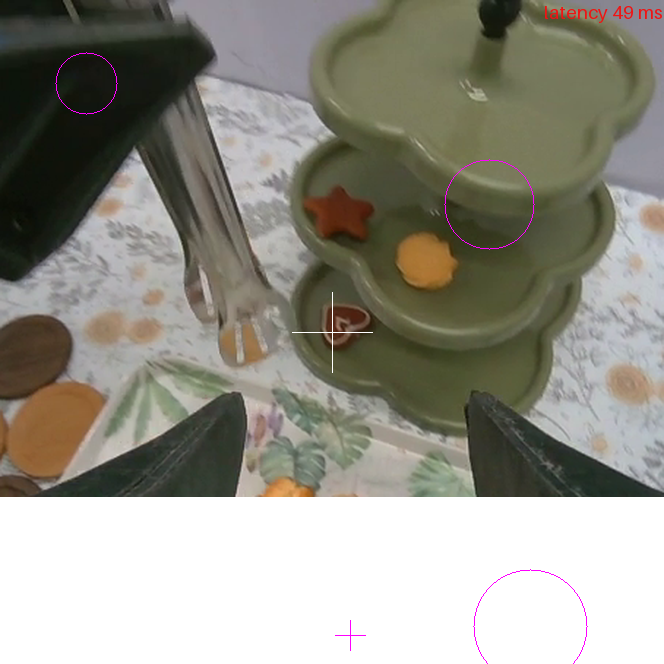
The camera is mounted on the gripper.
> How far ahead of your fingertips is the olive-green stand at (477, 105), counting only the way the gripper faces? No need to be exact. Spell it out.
two hundred thirty-three millimetres
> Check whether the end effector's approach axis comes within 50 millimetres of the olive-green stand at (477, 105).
no
